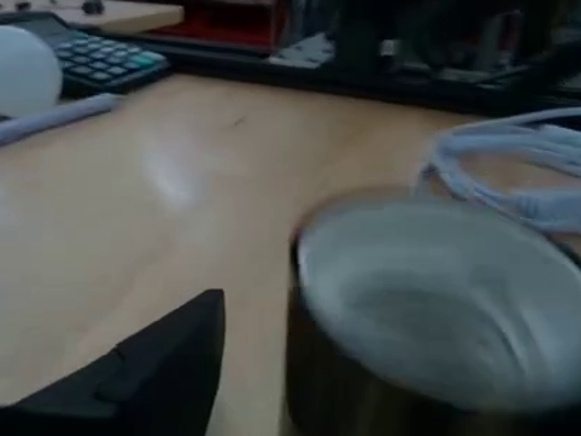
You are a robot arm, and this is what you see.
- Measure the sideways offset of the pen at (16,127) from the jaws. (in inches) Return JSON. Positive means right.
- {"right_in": -7.6}
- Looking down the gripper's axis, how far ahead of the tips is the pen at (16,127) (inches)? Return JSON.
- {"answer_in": 8.1}
